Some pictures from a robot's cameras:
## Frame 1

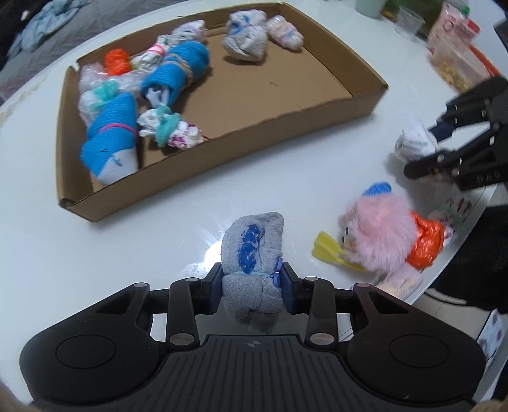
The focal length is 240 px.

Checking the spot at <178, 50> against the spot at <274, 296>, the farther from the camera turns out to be the spot at <178, 50>.
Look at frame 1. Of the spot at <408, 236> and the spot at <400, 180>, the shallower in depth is the spot at <408, 236>.
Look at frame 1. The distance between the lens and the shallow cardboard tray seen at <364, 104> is 204 millimetres.
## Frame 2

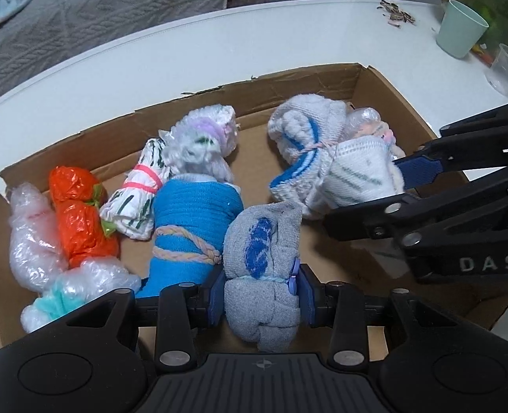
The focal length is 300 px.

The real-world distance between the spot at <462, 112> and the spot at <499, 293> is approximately 234 millimetres.
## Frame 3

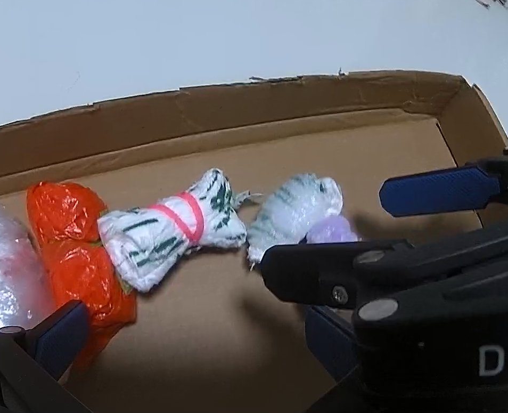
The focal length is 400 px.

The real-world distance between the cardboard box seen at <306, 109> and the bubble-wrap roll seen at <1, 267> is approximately 173 millimetres.
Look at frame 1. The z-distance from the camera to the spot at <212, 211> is 185 millimetres.
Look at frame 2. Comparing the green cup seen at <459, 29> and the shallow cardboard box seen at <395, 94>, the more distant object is the green cup.
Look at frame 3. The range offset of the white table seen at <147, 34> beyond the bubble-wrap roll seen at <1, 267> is 111 millimetres.
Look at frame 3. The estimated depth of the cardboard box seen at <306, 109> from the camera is 217 millimetres.
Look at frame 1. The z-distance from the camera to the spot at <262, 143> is 194 millimetres.
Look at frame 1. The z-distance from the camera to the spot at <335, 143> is 215 millimetres.
